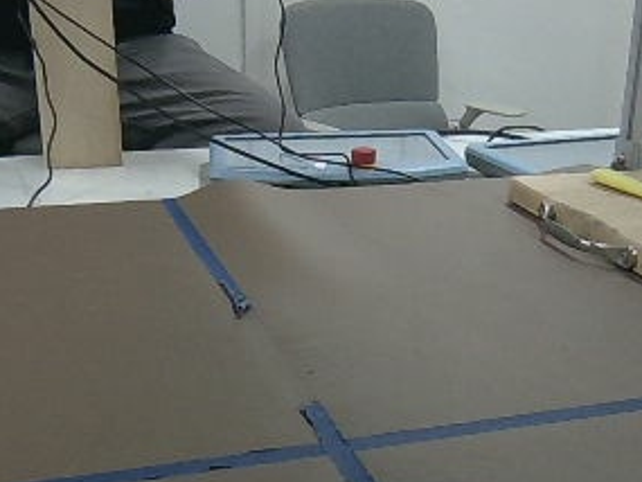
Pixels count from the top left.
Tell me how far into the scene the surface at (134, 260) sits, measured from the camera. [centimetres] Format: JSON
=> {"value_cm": 62.9}
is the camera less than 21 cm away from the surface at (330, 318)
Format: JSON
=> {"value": false}
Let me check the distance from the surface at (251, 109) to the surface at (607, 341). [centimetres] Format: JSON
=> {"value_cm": 113.1}
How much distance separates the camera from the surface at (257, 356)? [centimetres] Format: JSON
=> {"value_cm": 48.4}
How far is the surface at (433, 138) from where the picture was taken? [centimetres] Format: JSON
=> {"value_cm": 136.5}
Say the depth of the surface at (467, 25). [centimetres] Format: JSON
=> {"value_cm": 286.8}
